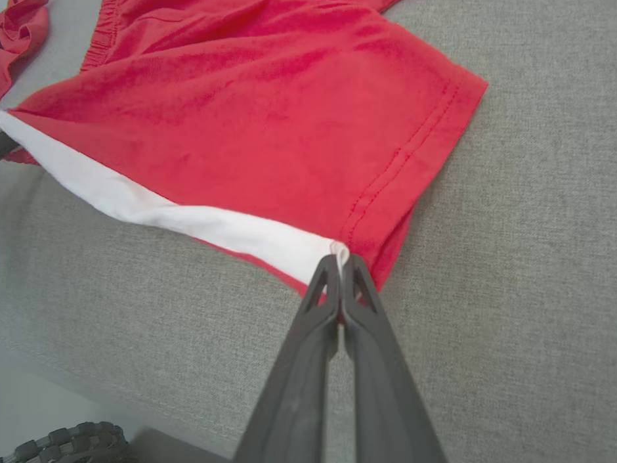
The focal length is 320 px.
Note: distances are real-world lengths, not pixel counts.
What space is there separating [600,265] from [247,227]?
156mm

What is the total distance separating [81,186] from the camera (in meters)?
0.204

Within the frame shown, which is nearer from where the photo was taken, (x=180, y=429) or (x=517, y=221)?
(x=517, y=221)

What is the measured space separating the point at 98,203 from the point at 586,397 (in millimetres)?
258

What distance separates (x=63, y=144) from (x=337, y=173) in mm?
177

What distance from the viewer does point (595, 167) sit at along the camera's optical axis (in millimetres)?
125

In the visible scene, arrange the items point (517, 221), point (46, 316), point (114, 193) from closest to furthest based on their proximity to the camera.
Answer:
point (517, 221) → point (114, 193) → point (46, 316)

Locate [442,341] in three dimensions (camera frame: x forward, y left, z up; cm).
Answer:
(13.3, -5.8, -4.7)

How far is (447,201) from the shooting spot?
144mm

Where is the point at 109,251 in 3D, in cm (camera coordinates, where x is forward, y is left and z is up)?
(21.3, 12.2, -1.2)

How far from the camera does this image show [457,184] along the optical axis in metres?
0.145

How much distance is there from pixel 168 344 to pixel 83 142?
0.447ft

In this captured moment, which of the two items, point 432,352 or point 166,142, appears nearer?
point 432,352

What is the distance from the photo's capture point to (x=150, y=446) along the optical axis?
185 millimetres

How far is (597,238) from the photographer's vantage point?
119 millimetres

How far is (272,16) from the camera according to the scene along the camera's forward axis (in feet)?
0.673

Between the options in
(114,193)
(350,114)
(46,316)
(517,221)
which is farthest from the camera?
(46,316)

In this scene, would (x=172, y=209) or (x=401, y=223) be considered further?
(x=172, y=209)

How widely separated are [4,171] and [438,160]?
337mm

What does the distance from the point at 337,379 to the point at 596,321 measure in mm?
112

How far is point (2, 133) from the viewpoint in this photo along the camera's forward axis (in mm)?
230

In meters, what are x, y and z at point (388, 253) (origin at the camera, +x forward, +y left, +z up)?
(0.141, -0.036, -0.010)

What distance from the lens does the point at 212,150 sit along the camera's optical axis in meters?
0.197
